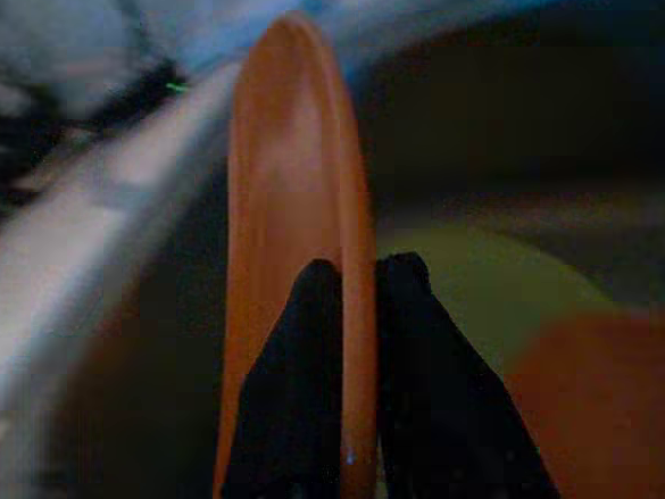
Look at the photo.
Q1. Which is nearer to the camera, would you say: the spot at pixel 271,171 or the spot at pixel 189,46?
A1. The spot at pixel 271,171.

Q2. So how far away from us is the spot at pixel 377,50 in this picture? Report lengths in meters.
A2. Roughly 0.354 m.

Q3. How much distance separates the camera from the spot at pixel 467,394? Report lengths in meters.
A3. Roughly 0.062 m.

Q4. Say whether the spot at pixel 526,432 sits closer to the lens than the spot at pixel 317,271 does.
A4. Yes.

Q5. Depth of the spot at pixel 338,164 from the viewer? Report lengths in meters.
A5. Roughly 0.085 m.

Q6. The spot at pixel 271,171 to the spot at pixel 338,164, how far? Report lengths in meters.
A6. Roughly 0.104 m.

